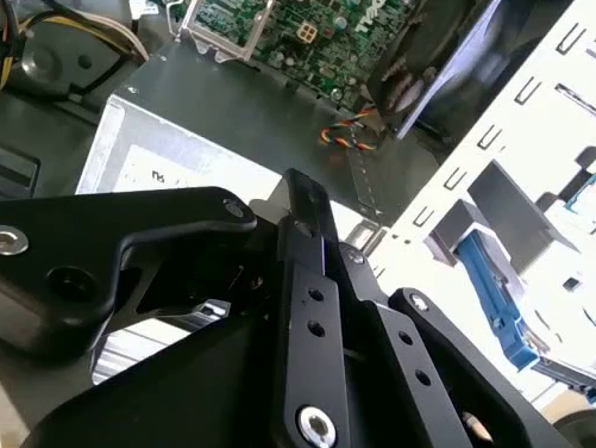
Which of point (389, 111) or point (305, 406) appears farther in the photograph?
point (389, 111)

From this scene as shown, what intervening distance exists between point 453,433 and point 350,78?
0.958 ft

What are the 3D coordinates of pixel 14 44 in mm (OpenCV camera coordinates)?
(-175, -111, 279)

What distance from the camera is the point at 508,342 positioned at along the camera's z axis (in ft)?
0.980

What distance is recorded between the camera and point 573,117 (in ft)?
1.188

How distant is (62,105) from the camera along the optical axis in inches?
13.87

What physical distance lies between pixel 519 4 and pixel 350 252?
0.443 feet

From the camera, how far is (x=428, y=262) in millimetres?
292

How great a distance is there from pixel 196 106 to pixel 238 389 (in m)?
0.186

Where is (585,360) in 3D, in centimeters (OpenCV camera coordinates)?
(18.7, 8.9, 31.3)

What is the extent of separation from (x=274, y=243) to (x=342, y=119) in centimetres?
24.4

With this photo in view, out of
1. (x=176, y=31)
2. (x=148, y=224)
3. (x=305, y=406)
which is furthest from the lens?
(x=176, y=31)

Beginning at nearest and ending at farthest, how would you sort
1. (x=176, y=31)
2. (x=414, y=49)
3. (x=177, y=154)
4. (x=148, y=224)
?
(x=148, y=224), (x=177, y=154), (x=414, y=49), (x=176, y=31)

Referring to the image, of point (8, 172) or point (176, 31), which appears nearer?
point (8, 172)

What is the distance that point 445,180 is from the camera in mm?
205

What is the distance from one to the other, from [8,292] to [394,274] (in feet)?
0.633

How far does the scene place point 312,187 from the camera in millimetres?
149

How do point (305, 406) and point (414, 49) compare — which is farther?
point (414, 49)

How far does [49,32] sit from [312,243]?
0.309 metres

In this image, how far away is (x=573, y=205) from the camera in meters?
0.393

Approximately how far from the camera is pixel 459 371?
0.101 m

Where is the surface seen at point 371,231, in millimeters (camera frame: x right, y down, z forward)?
(36, 4, 235)

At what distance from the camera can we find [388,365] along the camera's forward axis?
0.084 m
